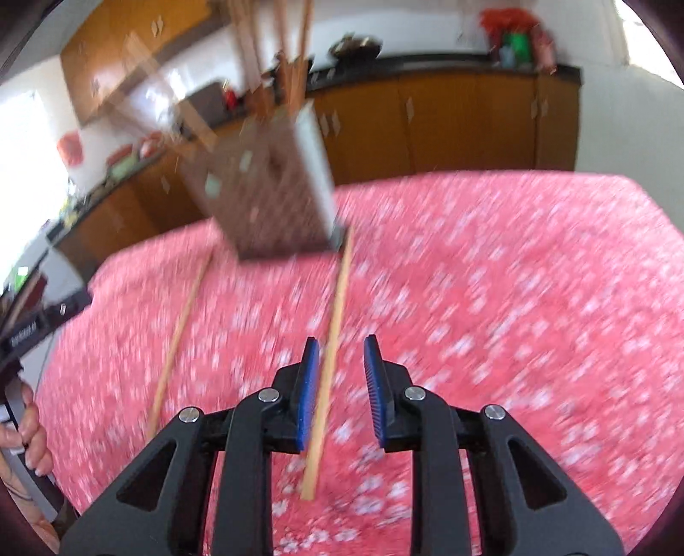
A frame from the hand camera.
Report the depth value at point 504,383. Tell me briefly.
Looking through the camera, point 504,383 is about 5.4 inches away.
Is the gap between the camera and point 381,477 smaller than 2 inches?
nope
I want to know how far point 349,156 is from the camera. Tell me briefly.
Point 349,156 sits 52.2 inches from the camera.
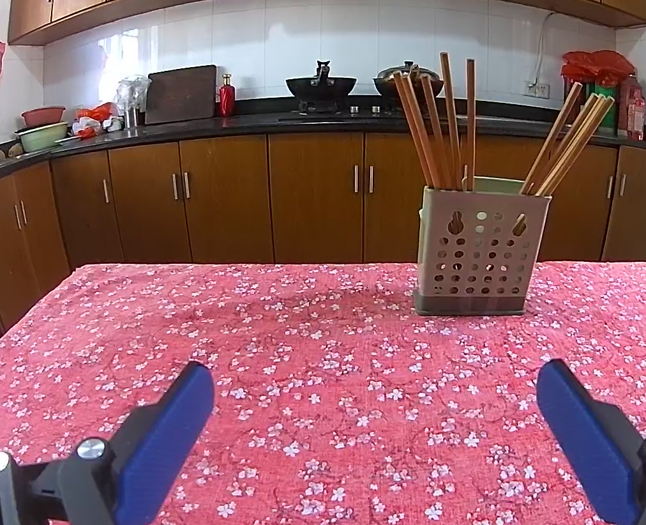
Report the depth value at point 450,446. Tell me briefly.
Looking through the camera, point 450,446 is about 9.9 inches away.
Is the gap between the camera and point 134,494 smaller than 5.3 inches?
yep
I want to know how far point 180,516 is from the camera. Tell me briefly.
Point 180,516 sits 8.0 inches from the camera.
